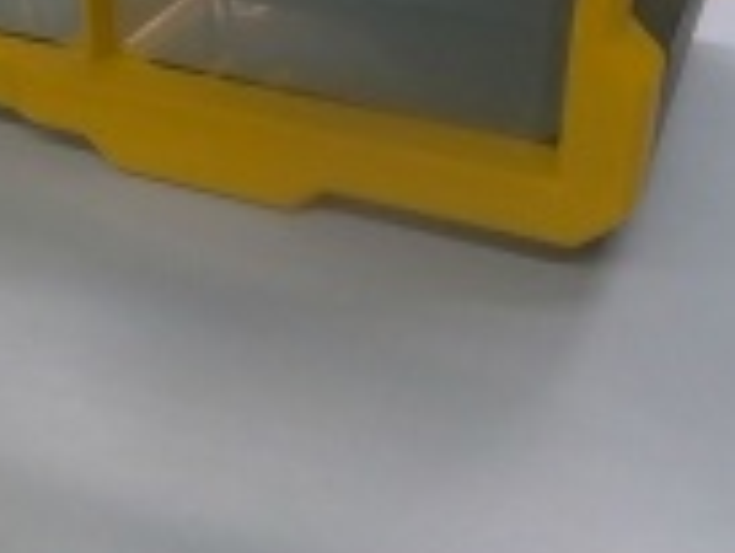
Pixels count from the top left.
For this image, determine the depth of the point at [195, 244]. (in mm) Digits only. 267
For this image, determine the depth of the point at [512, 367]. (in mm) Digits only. 237
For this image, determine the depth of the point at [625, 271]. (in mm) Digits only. 263
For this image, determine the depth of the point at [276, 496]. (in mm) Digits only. 207
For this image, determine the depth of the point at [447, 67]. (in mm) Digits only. 261
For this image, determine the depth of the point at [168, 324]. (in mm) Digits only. 243
